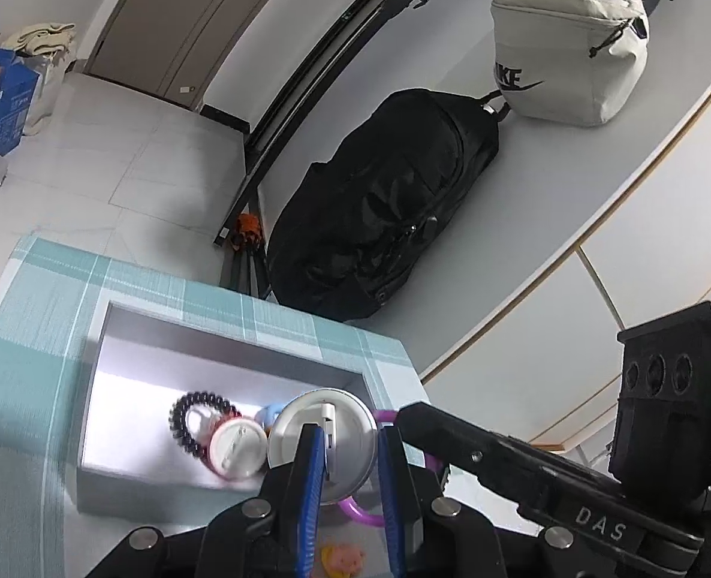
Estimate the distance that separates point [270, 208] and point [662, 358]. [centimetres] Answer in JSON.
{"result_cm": 128.3}
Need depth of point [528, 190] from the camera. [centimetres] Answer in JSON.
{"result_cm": 48.7}
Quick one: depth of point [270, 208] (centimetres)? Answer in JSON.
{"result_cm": 128.9}
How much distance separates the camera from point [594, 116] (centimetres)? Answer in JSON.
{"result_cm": 39.4}
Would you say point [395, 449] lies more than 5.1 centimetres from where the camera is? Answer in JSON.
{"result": true}
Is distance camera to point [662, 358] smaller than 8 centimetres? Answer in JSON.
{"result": false}
